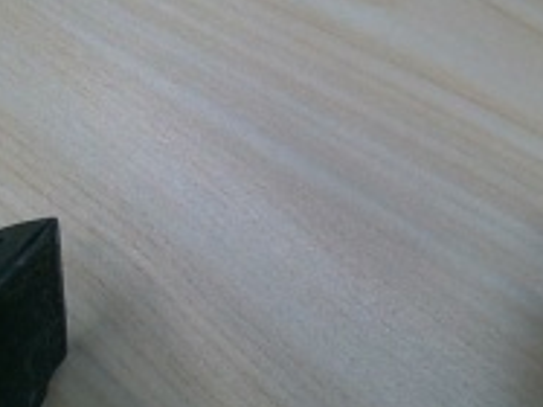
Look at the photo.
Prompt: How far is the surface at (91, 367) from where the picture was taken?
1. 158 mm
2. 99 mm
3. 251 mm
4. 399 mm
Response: 2

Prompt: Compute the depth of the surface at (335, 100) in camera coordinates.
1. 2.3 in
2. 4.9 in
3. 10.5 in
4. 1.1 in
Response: 2

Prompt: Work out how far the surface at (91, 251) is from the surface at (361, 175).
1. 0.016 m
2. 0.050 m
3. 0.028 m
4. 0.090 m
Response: 2

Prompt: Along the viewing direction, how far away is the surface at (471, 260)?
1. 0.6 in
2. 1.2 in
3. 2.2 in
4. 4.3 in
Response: 4

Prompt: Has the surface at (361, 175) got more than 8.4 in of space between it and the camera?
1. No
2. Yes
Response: 1

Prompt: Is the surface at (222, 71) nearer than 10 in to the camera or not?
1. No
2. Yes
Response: 2

